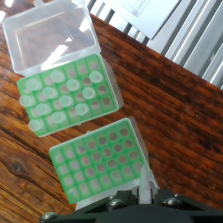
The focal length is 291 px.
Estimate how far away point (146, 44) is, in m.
0.538
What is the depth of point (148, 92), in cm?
54.2
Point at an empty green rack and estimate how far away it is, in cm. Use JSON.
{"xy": [99, 161], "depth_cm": 41.0}
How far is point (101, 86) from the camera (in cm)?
40.5
